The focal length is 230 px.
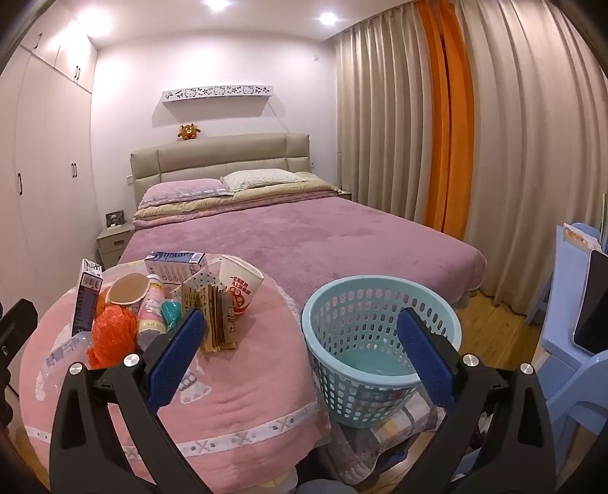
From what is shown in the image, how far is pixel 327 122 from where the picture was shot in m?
2.623

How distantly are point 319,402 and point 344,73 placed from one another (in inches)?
119.77

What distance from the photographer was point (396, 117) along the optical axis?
1.771 metres

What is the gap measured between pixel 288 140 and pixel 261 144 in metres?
0.321

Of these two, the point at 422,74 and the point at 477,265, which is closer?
the point at 477,265

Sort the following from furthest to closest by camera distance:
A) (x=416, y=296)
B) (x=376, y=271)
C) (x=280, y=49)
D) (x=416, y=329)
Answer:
1. (x=280, y=49)
2. (x=376, y=271)
3. (x=416, y=296)
4. (x=416, y=329)

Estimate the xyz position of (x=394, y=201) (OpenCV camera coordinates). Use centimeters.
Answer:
(85.7, -43.5, 208.3)

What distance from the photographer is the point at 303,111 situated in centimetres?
243.9

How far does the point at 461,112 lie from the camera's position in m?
1.262

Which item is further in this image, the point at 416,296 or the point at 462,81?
the point at 462,81

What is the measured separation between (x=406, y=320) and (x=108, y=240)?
7.887 feet

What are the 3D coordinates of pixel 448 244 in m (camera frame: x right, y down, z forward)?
(0.750, -0.017, 1.053)

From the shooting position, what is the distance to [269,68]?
2064 mm

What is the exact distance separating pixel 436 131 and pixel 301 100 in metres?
1.618

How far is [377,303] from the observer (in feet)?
1.560

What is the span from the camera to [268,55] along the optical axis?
198.6 cm

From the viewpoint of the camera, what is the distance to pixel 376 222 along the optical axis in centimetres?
136.9

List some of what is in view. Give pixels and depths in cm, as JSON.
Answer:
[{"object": "light blue perforated plastic basket", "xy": [380, 334], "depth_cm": 49.4}]
